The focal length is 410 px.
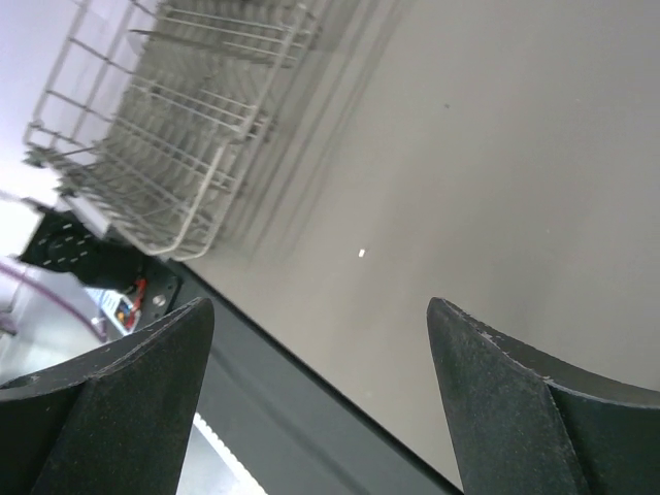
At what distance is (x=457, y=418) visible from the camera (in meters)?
0.116

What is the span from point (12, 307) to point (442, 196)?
0.803 metres

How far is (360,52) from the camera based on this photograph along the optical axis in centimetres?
41.8

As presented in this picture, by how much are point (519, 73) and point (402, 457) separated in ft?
1.062

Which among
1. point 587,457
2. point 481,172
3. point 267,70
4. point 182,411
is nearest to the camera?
point 587,457

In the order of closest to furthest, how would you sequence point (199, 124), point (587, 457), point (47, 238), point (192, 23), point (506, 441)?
point (587, 457), point (506, 441), point (47, 238), point (199, 124), point (192, 23)

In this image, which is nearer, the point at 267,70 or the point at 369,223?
the point at 369,223

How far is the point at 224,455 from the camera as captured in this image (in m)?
0.414

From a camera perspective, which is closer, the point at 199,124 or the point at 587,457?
the point at 587,457

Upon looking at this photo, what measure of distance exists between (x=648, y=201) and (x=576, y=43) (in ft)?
0.441

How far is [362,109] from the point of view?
403mm

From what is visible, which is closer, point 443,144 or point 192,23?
point 443,144

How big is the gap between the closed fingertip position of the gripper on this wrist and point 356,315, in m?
0.223

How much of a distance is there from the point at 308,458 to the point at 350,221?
22.1 centimetres

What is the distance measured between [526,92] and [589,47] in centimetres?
5.0

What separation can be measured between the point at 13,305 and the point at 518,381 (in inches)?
35.77

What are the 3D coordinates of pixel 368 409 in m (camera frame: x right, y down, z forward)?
(0.033, 0.136, 0.345)

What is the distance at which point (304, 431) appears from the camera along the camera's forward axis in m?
0.371

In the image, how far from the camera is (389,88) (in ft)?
1.281

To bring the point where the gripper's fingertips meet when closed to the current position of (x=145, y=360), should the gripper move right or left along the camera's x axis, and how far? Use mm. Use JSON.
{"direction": "left", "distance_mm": 39}

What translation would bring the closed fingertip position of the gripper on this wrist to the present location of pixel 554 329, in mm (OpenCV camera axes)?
(161, 35, 133)

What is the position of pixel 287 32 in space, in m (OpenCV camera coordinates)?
(-0.051, -0.259, 0.475)

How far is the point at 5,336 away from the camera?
0.726 m

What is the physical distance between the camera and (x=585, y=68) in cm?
30.0

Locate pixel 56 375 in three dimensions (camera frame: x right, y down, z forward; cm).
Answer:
(-5.3, 2.4, 7.7)

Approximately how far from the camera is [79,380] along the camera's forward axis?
7.4 centimetres

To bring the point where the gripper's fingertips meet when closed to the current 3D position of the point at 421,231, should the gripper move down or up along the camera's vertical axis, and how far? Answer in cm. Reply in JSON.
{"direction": "up", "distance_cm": 3.7}
